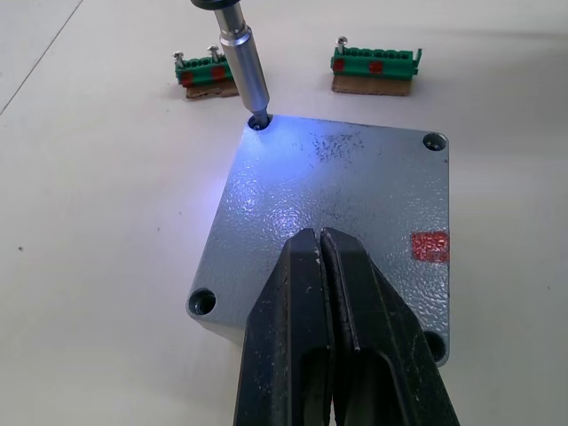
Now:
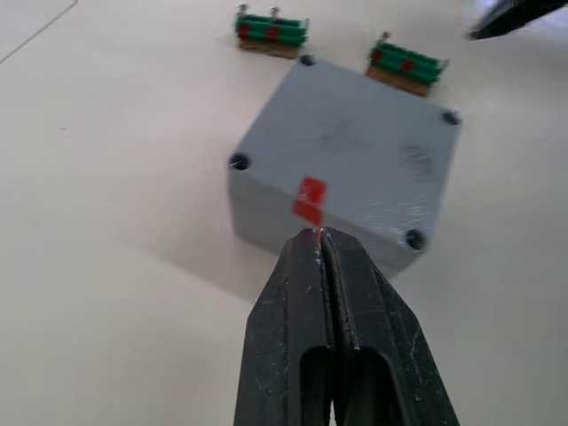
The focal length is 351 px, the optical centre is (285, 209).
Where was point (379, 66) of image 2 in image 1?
[345, 74]
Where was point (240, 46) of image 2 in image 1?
[186, 97]
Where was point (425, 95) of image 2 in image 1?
[408, 94]
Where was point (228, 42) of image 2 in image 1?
[172, 94]
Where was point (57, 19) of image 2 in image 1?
out of view
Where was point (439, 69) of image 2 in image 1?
[415, 61]
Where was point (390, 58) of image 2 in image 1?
[355, 63]
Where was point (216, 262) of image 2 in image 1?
[208, 368]
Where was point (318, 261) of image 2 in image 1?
on the gripper
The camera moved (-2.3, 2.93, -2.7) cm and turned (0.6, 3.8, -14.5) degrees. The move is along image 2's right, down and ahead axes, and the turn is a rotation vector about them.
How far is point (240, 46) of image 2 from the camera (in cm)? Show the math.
Same point in image 1: (186, 97)
Lens distortion: small
Corrected for the turn = (186, 97) rotated by (-0.6, -3.8, 14.5) degrees = (193, 75)
Disparity in x = 193 - 240 = -47 px
Pixels from centre = 193 - 285 = -92 px
Depth = (focal length × move right - pixels from centre × move ahead) / disparity = (351 × (-2.3) - (-92) × (-2.7)) / (-47) = (-807.3 - 248.4) / (-47) = -1055.7 / (-47) = 22.5 cm
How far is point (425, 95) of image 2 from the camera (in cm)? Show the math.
Same point in image 1: (408, 94)
Lens distortion: small
Corrected for the turn = (408, 94) rotated by (-0.6, -3.8, 14.5) degrees = (406, 131)
Disparity in y = 131 - 95 = 36 px
Pixels from centre = 131 - 209 = -78 px
Depth = (focal length × move down - pixels from centre × move ahead) / disparity = (351 × 2.93 - (-78) × (-2.7)) / 36 = (1028.43 - 210.6) / 36 = 817.83 / 36 = 22.7 cm
